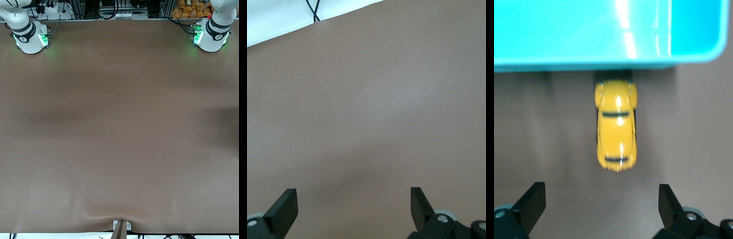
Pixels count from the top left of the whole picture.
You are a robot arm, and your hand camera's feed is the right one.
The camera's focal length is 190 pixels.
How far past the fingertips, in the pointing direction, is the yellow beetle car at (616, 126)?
5.3cm.
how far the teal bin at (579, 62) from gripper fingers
11.0cm.
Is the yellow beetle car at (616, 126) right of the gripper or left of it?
Right.
